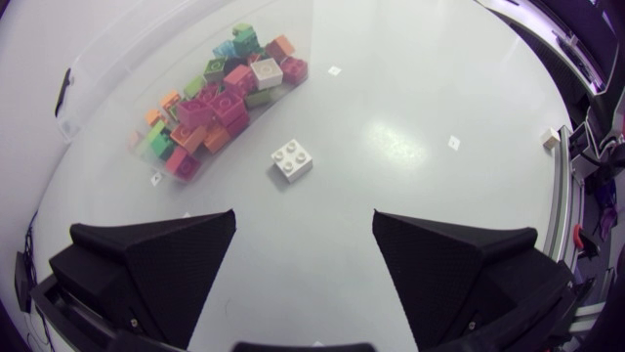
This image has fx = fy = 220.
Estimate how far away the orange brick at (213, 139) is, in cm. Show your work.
True size ≈ 3.0 cm
Endpoints: (206, 147), (225, 128)
Apparent size = √((225 - 206)² + (147 - 128)²) = 27 px
Depth = focal length · true size / apparent size = 220 · 3.0 / 27 = 24.4 cm
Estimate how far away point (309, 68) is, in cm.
28.7
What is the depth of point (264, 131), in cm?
26.7
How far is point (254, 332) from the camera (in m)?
0.166
